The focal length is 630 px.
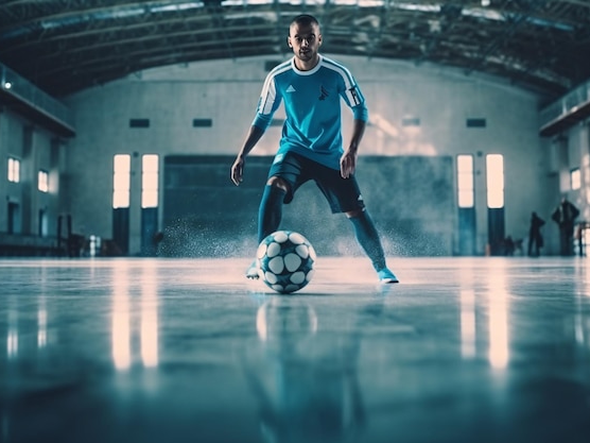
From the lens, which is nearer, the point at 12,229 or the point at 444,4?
the point at 444,4

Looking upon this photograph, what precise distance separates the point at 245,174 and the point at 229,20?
7.31 meters

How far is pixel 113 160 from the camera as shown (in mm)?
31030

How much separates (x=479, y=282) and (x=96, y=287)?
2892mm

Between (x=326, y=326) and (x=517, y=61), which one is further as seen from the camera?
(x=517, y=61)

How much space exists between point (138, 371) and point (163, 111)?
31.1 metres

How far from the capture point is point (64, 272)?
7.62 m

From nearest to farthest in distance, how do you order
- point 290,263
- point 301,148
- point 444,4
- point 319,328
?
point 319,328, point 290,263, point 301,148, point 444,4

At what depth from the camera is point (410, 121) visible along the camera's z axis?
3077 centimetres

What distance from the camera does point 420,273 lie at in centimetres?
713

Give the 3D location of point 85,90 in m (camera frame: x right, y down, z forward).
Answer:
(-10.48, -6.53, 31.64)

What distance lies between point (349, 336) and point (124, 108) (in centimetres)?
3139

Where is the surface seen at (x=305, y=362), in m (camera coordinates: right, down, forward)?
(0.02, 0.28, 1.25)

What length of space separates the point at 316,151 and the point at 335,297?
5.65 ft

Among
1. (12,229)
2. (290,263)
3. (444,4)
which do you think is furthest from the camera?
(12,229)

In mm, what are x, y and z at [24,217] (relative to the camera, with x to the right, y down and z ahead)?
(-11697, -184, 27417)

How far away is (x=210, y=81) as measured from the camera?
30966mm

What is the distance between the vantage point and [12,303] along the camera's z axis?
296 centimetres

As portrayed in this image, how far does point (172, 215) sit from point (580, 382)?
1182 inches

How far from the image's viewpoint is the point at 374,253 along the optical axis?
4.72m

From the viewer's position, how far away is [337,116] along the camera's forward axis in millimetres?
4739

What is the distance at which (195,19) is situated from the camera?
2492 centimetres

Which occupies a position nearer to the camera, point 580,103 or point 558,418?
point 558,418
